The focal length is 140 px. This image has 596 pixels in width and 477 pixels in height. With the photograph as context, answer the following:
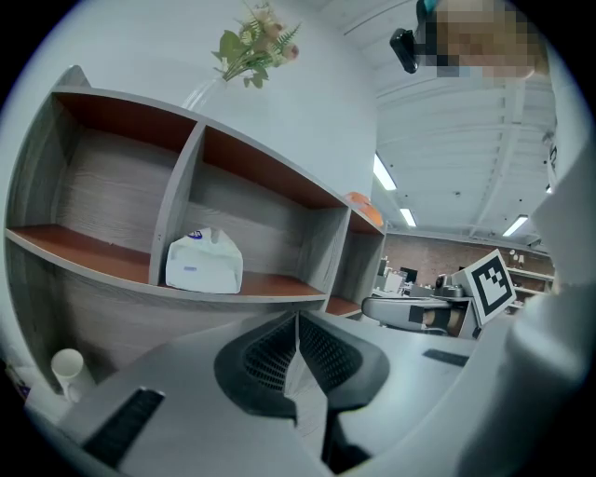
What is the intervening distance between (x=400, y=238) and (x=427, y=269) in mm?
1389

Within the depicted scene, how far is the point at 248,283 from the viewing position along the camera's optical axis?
242 mm

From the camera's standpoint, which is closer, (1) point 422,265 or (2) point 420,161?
(2) point 420,161

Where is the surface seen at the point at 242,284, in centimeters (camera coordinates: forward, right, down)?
(23.0, -9.9, 8.0)

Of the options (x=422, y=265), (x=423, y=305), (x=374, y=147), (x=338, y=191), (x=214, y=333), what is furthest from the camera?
(x=422, y=265)

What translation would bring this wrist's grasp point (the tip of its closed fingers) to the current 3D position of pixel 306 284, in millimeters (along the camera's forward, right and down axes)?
(238, 12, 63)

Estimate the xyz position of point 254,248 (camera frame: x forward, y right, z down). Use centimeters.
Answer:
(32.3, -10.5, 2.2)

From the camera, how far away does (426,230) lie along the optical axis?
3.745 m

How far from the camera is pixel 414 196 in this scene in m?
2.694

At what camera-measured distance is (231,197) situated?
0.915 ft

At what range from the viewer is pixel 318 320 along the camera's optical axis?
0.089 m

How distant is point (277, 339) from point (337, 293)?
520 millimetres

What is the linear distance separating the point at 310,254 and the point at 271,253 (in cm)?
10.3

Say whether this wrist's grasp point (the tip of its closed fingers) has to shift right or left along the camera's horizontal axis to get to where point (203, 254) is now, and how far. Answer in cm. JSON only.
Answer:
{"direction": "left", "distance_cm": 12.7}

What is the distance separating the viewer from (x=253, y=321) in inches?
3.36

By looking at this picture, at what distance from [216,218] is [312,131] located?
1.280ft

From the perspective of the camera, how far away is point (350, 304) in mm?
467

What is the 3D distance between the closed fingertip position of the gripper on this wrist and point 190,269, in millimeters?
144

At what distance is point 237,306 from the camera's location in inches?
12.07

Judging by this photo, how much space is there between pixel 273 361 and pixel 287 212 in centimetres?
32.8

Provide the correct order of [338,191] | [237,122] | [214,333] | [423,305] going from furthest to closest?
[338,191] → [237,122] → [423,305] → [214,333]

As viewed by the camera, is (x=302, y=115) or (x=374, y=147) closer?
(x=302, y=115)

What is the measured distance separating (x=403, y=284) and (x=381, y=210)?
9.044ft

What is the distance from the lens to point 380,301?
5.99 inches

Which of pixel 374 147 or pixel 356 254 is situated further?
pixel 374 147

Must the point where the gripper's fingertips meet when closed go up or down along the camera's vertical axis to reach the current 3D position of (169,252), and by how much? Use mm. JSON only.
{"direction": "up", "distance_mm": 38}

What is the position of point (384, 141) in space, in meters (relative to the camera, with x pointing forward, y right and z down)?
(1.690, 1.293, -1.497)
